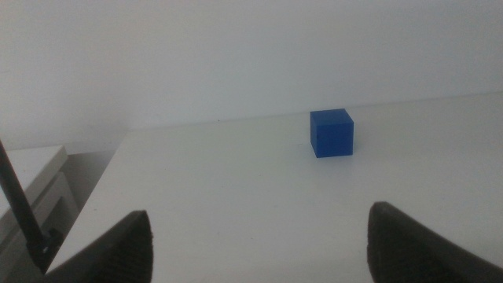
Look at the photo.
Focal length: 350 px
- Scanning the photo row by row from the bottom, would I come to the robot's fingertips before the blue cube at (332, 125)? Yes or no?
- Yes.
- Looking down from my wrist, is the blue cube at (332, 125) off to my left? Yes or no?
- No.
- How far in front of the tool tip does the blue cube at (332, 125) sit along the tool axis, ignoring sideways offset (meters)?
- 0.345 m.
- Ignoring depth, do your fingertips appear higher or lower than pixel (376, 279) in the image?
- Higher.
